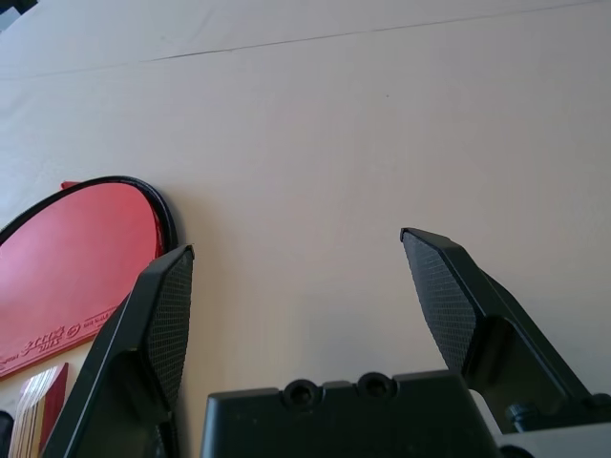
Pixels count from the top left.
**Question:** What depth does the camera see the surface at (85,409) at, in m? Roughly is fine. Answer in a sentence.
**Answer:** From the viewpoint of this photo, the surface at (85,409) is 0.07m away.

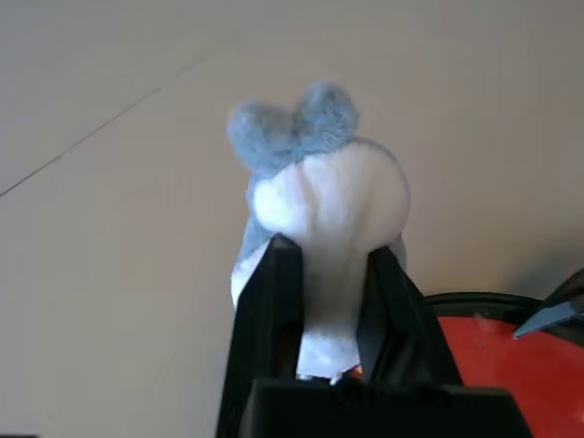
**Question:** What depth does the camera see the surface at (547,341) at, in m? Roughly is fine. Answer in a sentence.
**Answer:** From the viewpoint of this photo, the surface at (547,341) is 0.19m away.

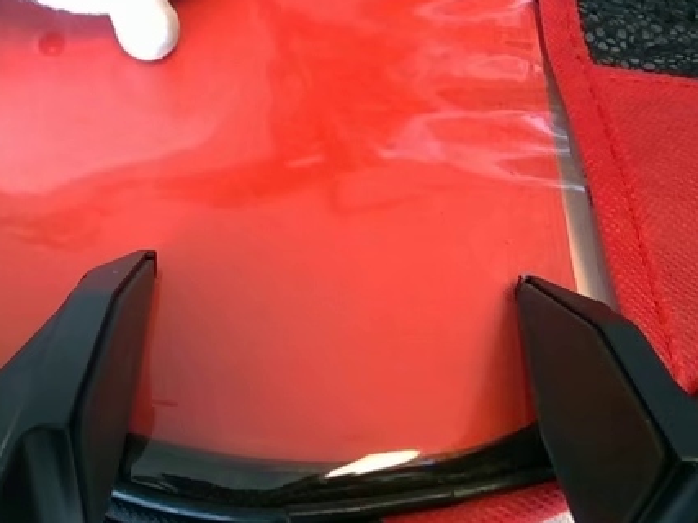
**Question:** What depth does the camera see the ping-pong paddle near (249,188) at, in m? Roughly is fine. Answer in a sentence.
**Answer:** From the viewpoint of this photo, the ping-pong paddle near (249,188) is 0.13m away.

